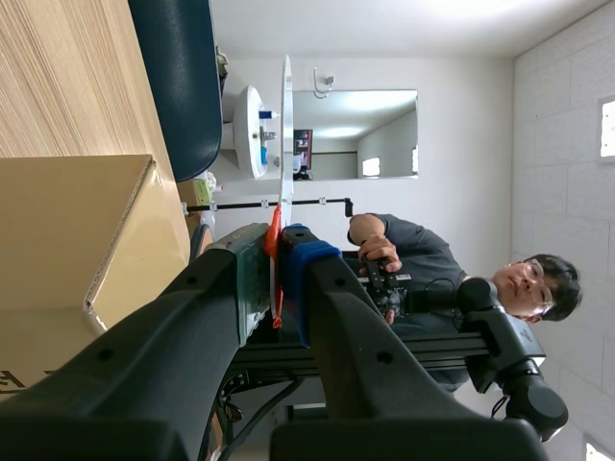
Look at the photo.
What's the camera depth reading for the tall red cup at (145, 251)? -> I can't answer that: there isn't a tall red cup in the photo.
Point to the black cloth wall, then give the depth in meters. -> No black cloth wall in view, so I can't say.
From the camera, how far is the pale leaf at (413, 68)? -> No pale leaf in view, so I can't say.
